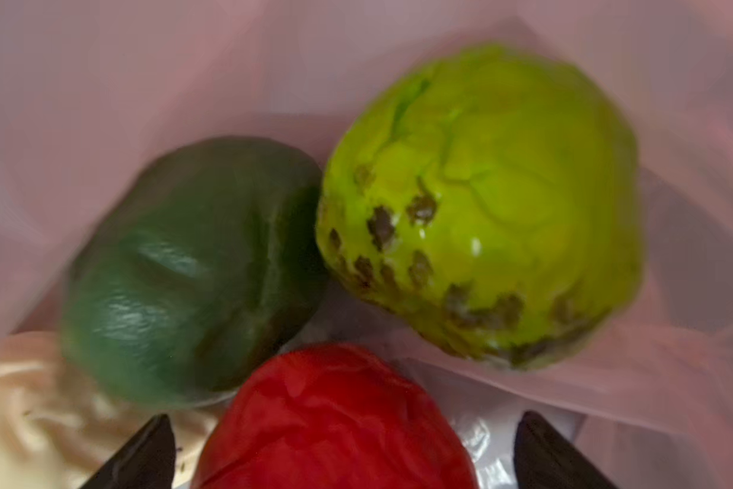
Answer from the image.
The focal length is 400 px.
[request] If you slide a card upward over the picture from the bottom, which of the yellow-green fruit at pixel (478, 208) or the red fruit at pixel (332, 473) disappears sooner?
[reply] The red fruit
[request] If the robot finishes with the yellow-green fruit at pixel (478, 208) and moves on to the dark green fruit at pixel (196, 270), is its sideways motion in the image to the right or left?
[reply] Left
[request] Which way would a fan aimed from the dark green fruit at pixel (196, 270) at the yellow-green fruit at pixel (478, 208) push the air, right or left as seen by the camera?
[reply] Right
